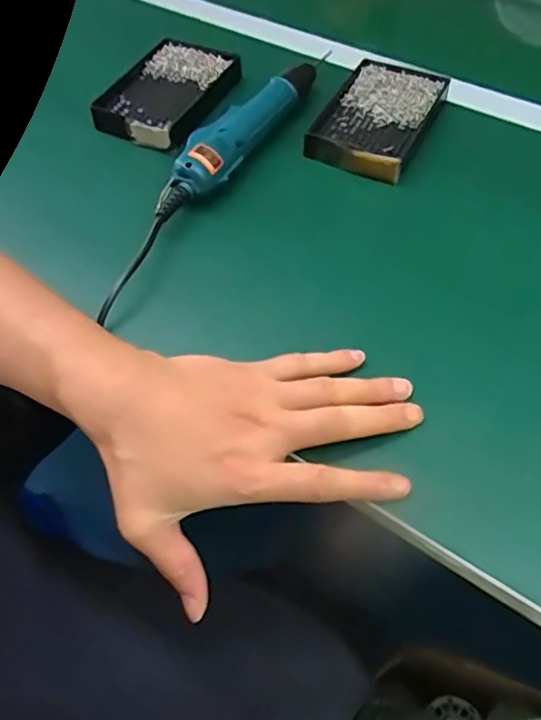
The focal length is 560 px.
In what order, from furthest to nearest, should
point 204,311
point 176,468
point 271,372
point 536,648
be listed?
point 204,311 → point 536,648 → point 271,372 → point 176,468

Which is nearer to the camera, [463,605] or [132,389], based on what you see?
[132,389]

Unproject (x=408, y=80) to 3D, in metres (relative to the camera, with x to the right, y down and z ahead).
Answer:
(0.132, -0.269, 0.540)

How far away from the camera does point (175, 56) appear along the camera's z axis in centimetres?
56.9

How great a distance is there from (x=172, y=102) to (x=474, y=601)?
1.867 ft

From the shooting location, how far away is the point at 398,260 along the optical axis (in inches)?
20.90

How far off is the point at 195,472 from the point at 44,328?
0.137 m

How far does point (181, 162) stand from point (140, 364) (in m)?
0.195

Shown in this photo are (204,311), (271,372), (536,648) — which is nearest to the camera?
(271,372)

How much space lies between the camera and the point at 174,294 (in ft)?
2.144

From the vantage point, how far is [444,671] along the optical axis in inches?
21.99

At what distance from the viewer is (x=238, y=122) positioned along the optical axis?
48.4cm

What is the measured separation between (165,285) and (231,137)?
0.224 metres

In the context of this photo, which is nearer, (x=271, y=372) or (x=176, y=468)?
(x=176, y=468)

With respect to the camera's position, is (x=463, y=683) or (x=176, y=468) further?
(x=463, y=683)

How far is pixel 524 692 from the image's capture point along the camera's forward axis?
53.5 cm

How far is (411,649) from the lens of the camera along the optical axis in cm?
54.2

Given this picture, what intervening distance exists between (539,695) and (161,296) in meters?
0.560

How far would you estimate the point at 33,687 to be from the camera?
473 millimetres

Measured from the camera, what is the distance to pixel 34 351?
335 millimetres

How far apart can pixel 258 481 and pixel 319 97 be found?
40.4cm

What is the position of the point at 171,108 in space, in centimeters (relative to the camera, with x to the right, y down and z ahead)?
(-9.6, -24.3, 54.1)

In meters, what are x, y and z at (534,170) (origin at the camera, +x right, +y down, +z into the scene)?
(0.240, -0.172, 0.511)
